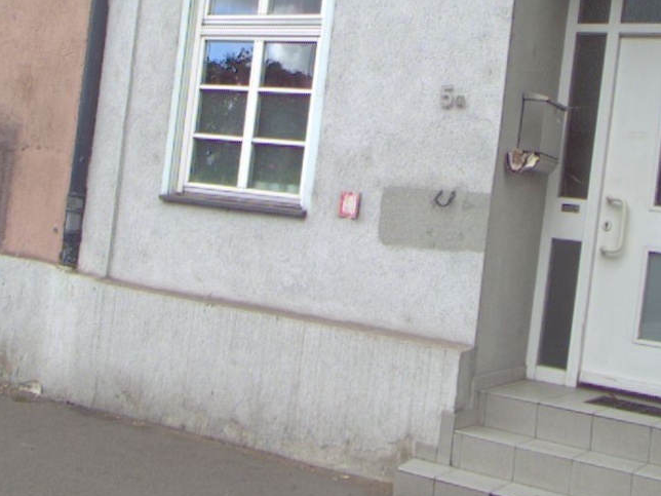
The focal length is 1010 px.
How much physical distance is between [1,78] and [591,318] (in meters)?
4.61

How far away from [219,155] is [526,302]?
91.6 inches

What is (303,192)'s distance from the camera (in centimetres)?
638

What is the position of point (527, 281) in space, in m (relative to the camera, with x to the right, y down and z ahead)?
(1.20, 0.20, 6.18)

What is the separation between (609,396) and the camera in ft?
20.1

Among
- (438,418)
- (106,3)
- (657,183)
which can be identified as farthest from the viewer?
(106,3)

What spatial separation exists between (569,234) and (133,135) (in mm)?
3021

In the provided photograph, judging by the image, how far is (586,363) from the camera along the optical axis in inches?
247

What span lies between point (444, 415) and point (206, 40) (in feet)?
9.78

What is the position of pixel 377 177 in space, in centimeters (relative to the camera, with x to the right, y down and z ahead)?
(28, -40, 603)

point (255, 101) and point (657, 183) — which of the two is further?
point (255, 101)

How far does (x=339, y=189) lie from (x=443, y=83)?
90cm

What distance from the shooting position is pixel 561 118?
6.15 metres

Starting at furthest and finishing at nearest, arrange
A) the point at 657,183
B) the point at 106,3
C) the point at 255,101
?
the point at 106,3
the point at 255,101
the point at 657,183

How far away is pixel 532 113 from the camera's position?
230 inches

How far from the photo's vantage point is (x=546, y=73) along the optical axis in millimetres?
6108

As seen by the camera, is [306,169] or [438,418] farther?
[306,169]

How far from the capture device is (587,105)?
7.39 m

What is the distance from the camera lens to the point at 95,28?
7.06m

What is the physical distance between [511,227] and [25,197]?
3.65 meters

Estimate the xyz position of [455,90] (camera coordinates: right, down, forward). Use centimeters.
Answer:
(71, -86, 575)

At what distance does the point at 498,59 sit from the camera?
566cm
